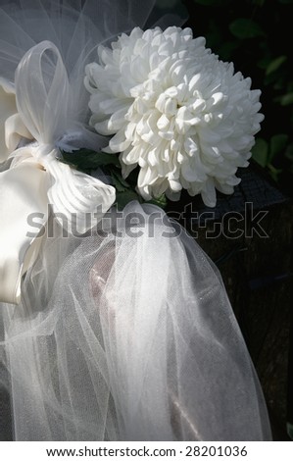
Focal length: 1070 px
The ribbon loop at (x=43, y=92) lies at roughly 76.3 cm from the camera.
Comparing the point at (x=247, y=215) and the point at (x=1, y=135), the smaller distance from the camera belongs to the point at (x=1, y=135).
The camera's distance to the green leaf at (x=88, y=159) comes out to 75.9 cm.
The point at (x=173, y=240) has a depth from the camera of 75.0 cm.
